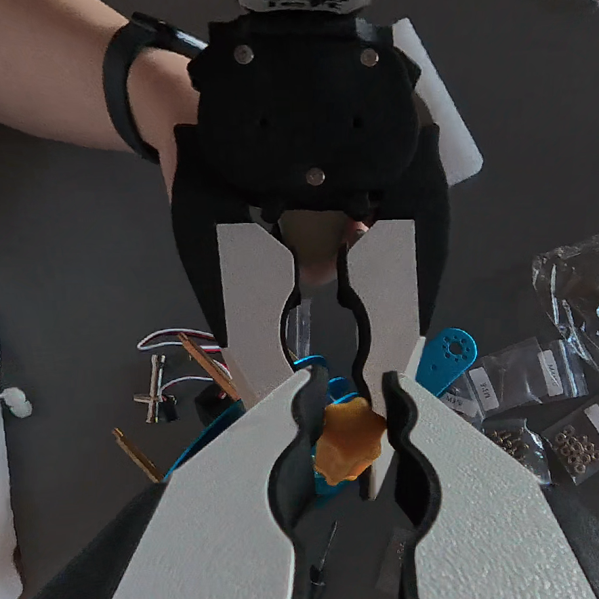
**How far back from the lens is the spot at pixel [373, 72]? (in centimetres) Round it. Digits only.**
20

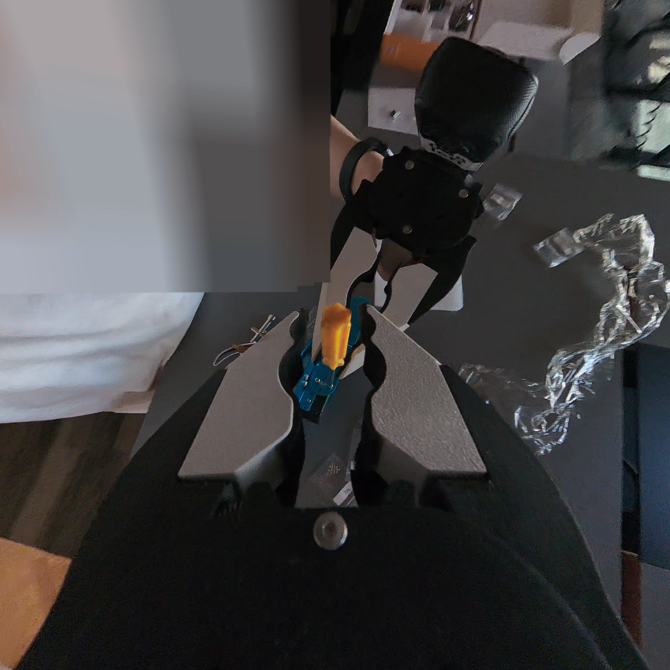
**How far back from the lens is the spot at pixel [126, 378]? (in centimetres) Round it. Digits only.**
34

